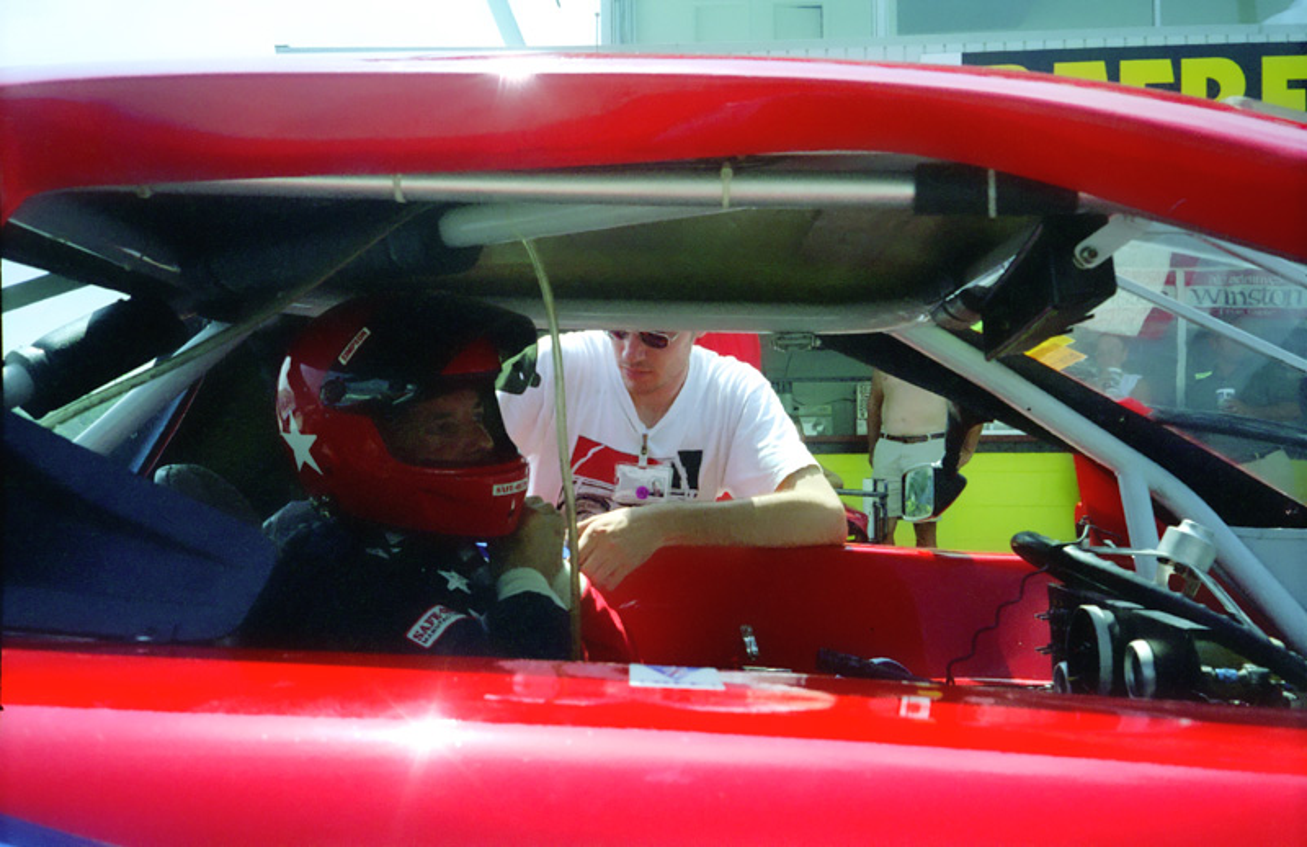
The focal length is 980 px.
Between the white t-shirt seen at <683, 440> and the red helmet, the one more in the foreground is the red helmet.
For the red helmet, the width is 1 ft.
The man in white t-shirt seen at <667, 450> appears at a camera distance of 6 ft.
